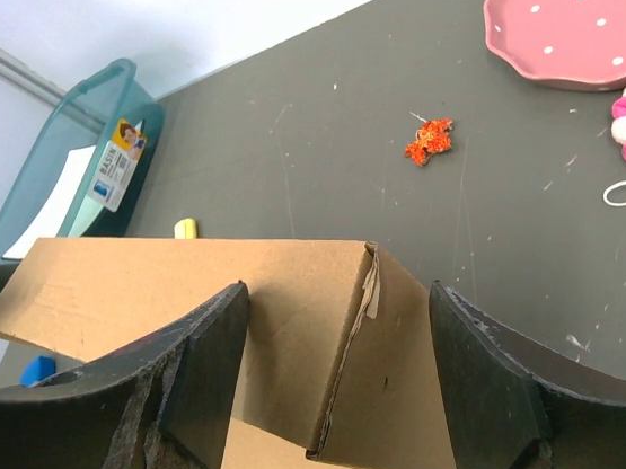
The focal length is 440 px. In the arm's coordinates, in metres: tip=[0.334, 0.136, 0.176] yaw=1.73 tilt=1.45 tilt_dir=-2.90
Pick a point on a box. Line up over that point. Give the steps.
Box: at (337, 377)
Spot straight below the gripper: (340, 293)
Error right in the image ≈ 0.006 m
Error up in the image ≈ -0.030 m
Image right, in the arm's axes = (cos(yaw), sin(yaw)) = (cos(1.73), sin(1.73)) = (-0.159, 0.987)
Image up, in the arm's axes = (-sin(yaw), cos(yaw)) = (-0.987, -0.159)
Move = error right × image right + error up × image up = 0.006 × (-0.159, 0.987) + (-0.030) × (-0.987, -0.159) = (0.029, 0.011) m
New position = tip + move = (0.334, 0.136) + (0.029, 0.011) = (0.363, 0.147) m
Length of the move = √(0.029² + 0.011²) = 0.031 m
Lined up already (within 0.02 m)? 0.031 ≥ 0.02, so no
